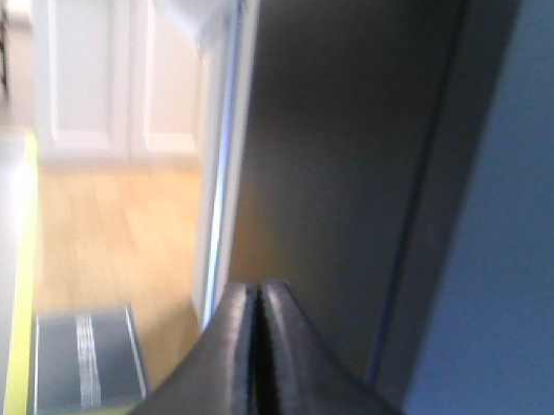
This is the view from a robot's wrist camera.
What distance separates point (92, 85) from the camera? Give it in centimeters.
282.9

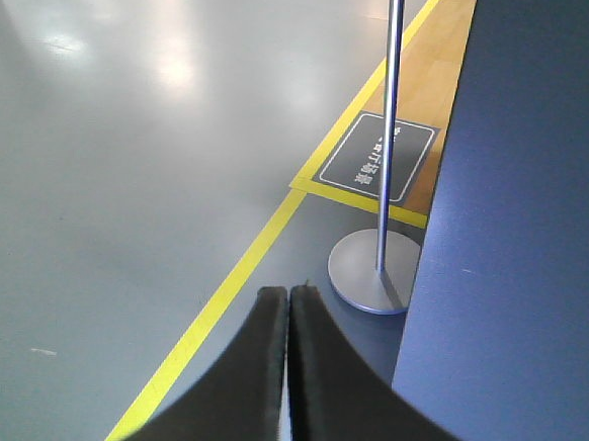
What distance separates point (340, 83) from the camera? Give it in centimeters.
205.1

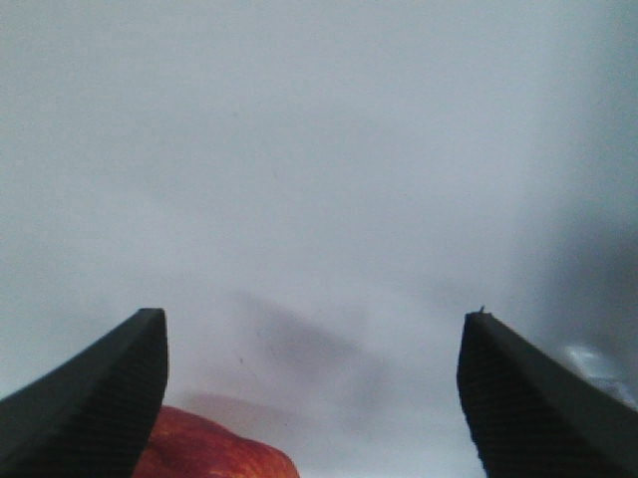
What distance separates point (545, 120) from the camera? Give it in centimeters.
19.1

